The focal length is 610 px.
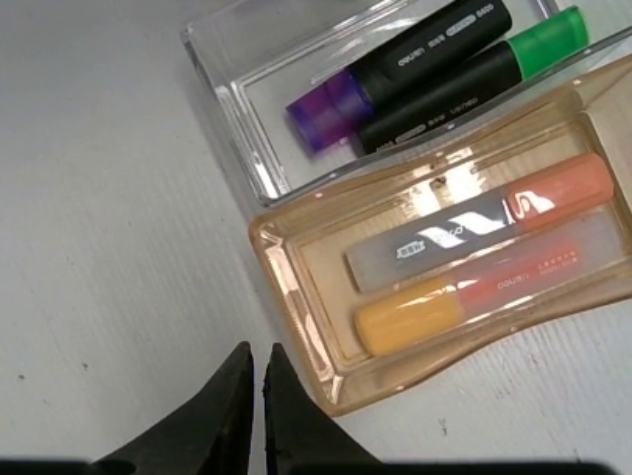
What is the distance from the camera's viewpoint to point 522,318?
0.808ft

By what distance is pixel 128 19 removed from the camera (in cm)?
30.6

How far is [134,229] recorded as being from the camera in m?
0.299

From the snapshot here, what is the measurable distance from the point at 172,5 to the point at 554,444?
277 millimetres

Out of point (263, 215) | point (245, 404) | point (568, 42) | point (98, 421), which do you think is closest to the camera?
point (245, 404)

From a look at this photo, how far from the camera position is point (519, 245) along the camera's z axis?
269 millimetres

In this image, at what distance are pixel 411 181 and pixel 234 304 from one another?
0.334 ft

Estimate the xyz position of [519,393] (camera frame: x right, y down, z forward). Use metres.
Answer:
(0.093, 0.072, 0.280)

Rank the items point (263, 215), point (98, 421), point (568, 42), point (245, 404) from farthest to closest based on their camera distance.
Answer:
point (98, 421) → point (568, 42) → point (263, 215) → point (245, 404)

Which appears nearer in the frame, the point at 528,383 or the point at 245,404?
the point at 245,404

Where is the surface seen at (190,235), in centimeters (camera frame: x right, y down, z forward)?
(-6.1, -0.1, 29.6)

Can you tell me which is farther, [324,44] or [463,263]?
[324,44]

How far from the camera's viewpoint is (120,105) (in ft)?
0.995

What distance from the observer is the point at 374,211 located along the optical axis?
0.951 feet

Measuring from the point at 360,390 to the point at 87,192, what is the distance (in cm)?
16.7

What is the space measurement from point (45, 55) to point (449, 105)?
0.656ft

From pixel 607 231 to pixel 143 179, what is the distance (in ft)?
0.707

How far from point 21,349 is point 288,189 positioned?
15.9 centimetres

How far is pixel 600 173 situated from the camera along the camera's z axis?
0.267 meters

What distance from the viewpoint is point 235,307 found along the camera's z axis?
29.2 cm

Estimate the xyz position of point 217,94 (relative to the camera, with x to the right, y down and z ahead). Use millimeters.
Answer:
(-48, -69, 300)

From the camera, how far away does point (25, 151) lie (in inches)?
12.03

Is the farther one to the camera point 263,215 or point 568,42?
point 568,42
